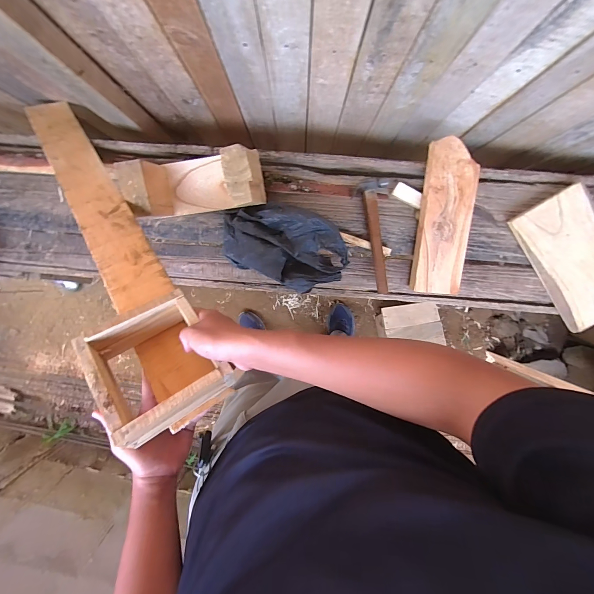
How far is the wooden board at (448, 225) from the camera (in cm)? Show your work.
Edge pixels: (457, 137), (435, 294)
Real size ≈ 37.6 cm
Size in pixels = √((457 - 435)² + (294 - 137)²) = 159 px
Focal length ≈ 310 px
Distance from the camera = focal length · real size / size in pixels = 310 · 37.6 / 159 = 73.3 cm
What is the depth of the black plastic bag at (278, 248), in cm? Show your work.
Edge pixels: (224, 214), (347, 265)
Real size ≈ 29.6 cm
Size in pixels = √((347 - 224)² + (265 - 214)²) = 133 px
Distance from the camera = focal length · real size / size in pixels = 310 · 29.6 / 133 = 69.0 cm
